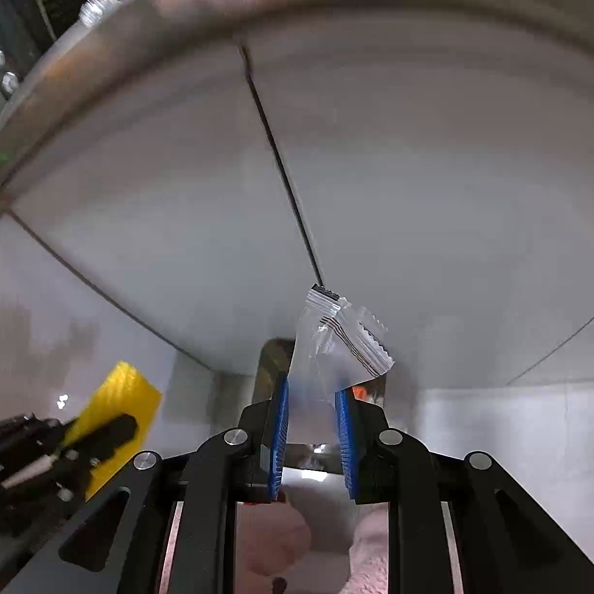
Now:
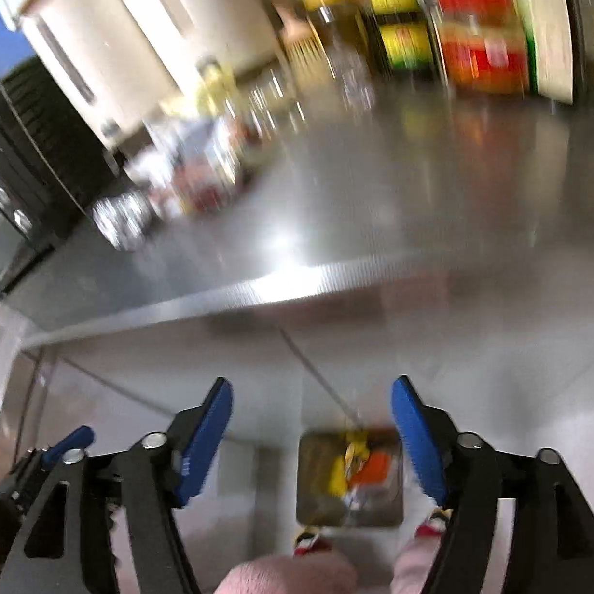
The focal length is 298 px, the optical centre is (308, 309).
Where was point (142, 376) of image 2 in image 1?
[80, 220]
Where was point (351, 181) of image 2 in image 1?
out of view
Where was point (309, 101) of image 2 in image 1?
out of view
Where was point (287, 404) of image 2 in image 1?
[249, 275]
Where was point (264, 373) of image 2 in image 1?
[219, 190]
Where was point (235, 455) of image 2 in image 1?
[191, 375]
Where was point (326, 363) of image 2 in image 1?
[306, 163]
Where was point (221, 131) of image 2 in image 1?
out of view
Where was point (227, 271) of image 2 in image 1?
out of view
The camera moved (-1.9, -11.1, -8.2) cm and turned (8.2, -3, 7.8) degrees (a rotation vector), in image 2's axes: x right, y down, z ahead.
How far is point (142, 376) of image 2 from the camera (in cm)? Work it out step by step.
Match in image 1: (80, 220)
Lens distortion: too large to triangulate
Depth by eye ≈ 33.2 cm
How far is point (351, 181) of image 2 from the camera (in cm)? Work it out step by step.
Match in image 1: out of view, so can't triangulate
Depth by eye ≈ 16.3 cm
